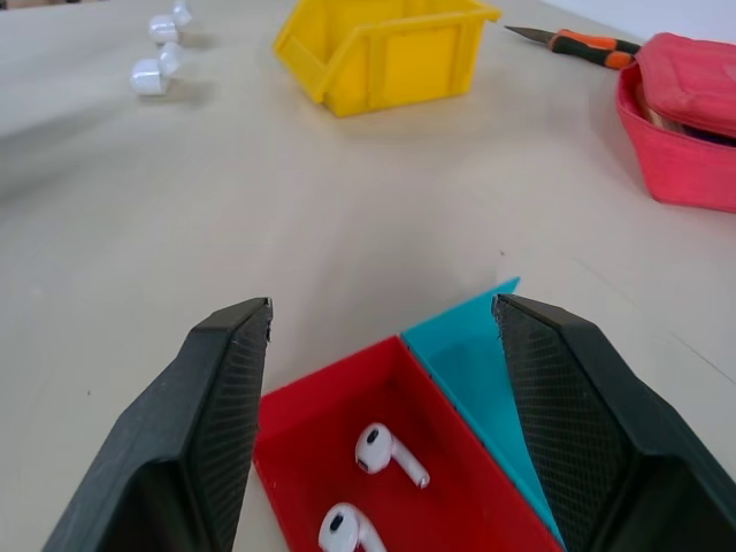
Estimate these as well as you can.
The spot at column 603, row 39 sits 21 in from the camera.
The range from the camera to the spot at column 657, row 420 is 2 in.
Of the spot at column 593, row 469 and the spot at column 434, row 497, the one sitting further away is the spot at column 434, row 497.
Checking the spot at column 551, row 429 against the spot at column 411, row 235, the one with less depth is the spot at column 551, row 429.
